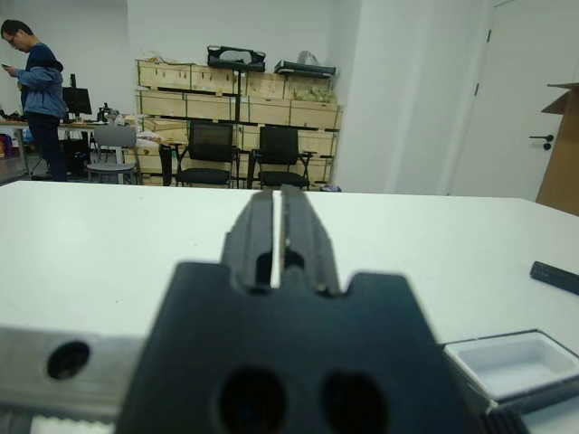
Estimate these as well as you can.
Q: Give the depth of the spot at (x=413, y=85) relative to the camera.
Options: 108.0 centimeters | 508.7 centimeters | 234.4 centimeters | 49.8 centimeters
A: 234.4 centimeters
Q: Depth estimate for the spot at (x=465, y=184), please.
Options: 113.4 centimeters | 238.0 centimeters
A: 238.0 centimeters
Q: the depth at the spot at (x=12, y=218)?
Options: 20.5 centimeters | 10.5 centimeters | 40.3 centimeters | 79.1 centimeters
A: 40.3 centimeters
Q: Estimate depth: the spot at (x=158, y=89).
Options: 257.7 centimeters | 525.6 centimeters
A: 257.7 centimeters
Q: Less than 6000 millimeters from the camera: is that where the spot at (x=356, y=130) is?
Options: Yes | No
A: Yes
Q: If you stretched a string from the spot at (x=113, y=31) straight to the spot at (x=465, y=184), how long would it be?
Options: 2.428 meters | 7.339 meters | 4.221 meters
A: 4.221 meters
